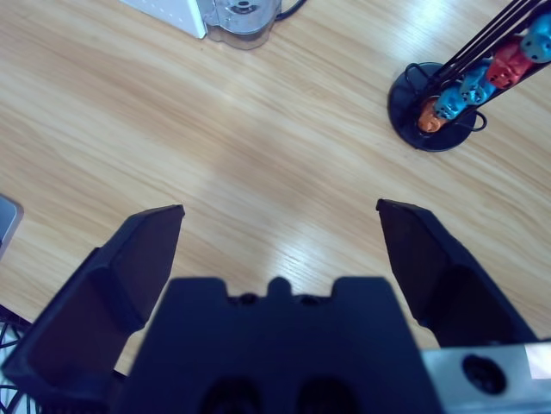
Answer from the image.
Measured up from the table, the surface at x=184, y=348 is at 250 millimeters.
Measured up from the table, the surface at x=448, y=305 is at 225 millimeters.
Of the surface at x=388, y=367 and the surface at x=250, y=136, the surface at x=250, y=136 is lower.
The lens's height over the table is 298 millimeters.
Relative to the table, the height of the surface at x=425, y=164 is 0 millimeters.
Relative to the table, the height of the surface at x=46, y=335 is 242 millimeters.
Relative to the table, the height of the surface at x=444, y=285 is 226 millimeters.
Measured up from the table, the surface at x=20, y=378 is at 248 millimeters.
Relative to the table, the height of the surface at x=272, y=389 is 257 millimeters.
